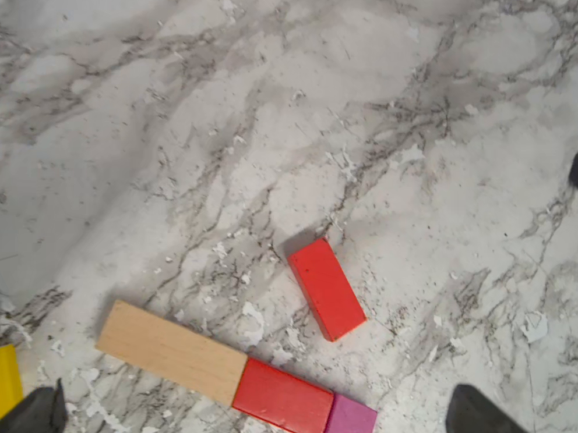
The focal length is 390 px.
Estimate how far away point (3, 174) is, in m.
0.263
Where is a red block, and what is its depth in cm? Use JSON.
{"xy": [274, 397], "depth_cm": 24.4}
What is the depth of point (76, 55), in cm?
29.3
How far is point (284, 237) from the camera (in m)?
0.287
